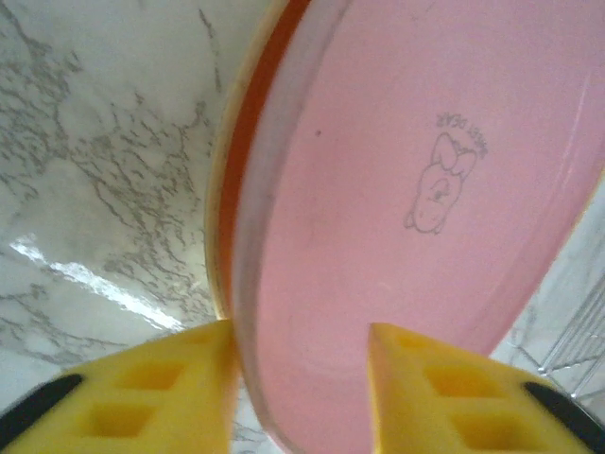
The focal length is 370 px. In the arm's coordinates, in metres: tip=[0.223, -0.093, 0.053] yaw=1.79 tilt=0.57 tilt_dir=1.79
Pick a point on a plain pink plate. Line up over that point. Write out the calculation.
Plain pink plate: pixel (427, 153)
Spot straight below the gripper: (270, 297)
Offset right in the image ≈ 0.064 m
Offset up in the image ≈ 0.031 m
Image right, in the arm's axes = (cos(yaw), sin(yaw)) = (cos(1.79), sin(1.79)) = (-0.217, 0.976)
Image up, in the arm's axes = (-sin(yaw), cos(yaw)) = (-0.976, -0.217)
Move = offset right * image right + offset up * image up = 0.064 * (-0.217, 0.976) + 0.031 * (-0.976, -0.217) = (-0.044, 0.056) m
New position = tip + move = (0.223, -0.093) + (-0.044, 0.056) = (0.179, -0.037) m
Length of the move = sqrt((-0.044)^2 + 0.056^2) = 0.071 m
Lined up already (within 0.02 m)? 0.071 >= 0.02, so no
